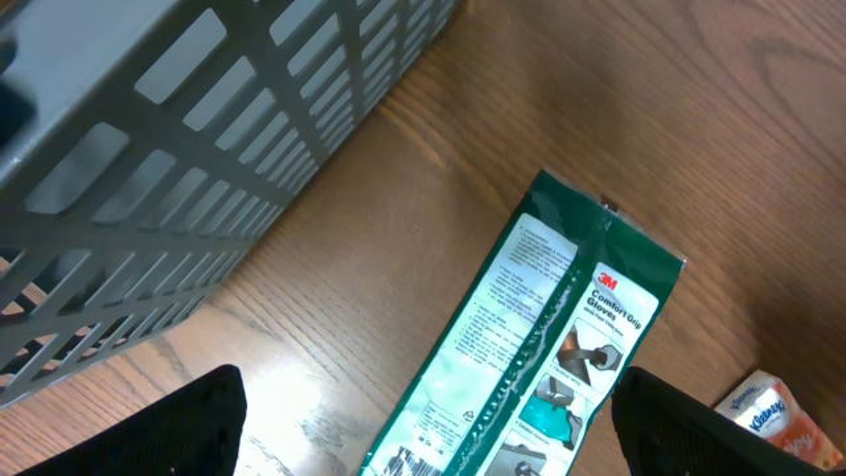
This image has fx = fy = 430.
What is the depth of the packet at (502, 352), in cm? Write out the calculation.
True size ~ 12.8 cm
Endpoints: (450, 321), (596, 409)
Apparent size = sqrt((596 - 450)**2 + (409 - 321)**2) = 170 px
Depth = focal length * true size / apparent size = 430 * 12.8 / 170 = 32.4 cm
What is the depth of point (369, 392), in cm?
32.6
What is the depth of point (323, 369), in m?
0.326
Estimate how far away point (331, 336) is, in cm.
32.8
